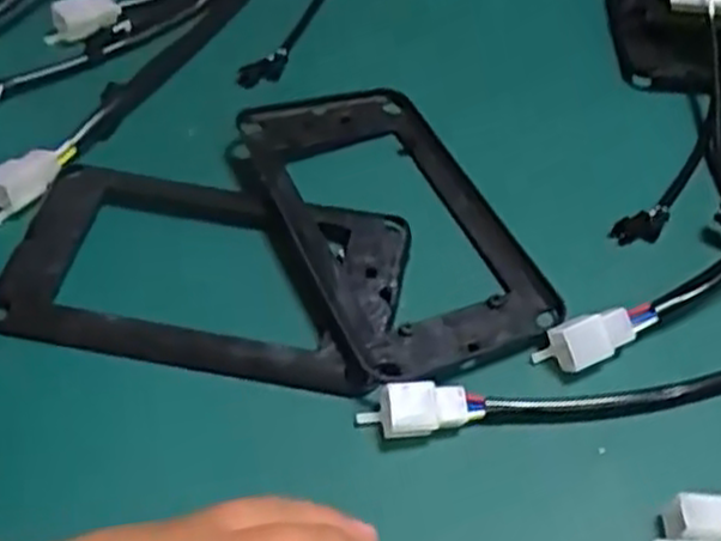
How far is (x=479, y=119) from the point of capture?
0.577 m

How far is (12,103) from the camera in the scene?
43.1cm

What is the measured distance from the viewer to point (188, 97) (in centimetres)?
43.2

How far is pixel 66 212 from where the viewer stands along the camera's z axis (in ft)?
1.235

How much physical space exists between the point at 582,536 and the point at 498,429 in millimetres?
46

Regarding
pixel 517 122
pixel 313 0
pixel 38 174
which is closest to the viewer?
pixel 38 174

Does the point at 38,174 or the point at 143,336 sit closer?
the point at 143,336

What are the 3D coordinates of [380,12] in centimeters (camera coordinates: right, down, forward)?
(1.1, -14.3, 49.3)

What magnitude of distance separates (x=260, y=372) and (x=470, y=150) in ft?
0.955

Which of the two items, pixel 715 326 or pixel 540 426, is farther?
pixel 715 326

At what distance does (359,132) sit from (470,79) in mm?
158

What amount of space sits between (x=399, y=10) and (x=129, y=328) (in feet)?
0.836

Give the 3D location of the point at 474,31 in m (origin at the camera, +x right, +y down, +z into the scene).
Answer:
(0.070, -0.147, 0.546)

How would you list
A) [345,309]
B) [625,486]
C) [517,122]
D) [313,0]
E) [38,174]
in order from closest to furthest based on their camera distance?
[625,486], [345,309], [38,174], [313,0], [517,122]

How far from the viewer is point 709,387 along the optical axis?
0.337m

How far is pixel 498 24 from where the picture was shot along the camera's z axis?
0.560 m

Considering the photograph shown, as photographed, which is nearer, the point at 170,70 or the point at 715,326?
the point at 715,326

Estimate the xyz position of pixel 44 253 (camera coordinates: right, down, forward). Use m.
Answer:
(-0.125, -0.007, 0.358)

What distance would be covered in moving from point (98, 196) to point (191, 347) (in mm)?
94

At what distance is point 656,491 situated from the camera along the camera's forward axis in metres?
0.311

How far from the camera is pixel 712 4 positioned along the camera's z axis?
1.432ft

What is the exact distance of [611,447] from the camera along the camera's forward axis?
32.2 centimetres

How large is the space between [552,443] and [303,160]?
175mm
